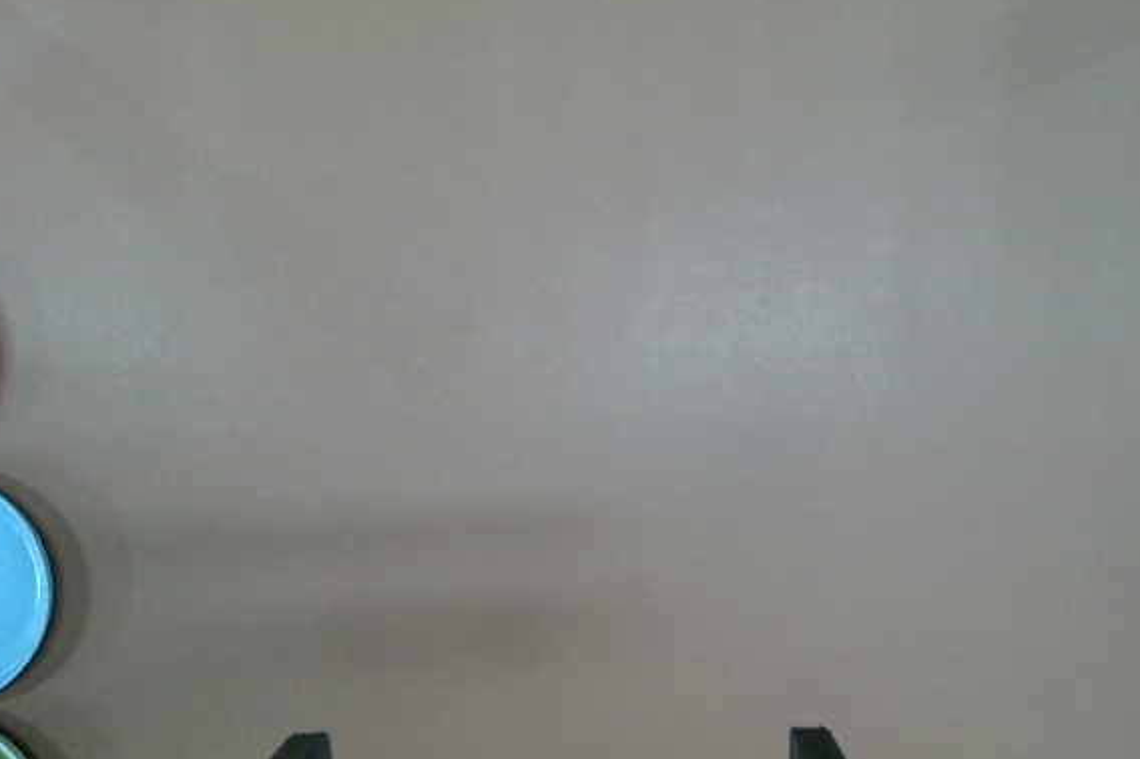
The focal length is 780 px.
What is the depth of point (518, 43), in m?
0.612
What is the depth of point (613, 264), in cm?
62.4
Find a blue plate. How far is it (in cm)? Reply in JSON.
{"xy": [11, 573], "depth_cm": 63.3}
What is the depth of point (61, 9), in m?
0.612
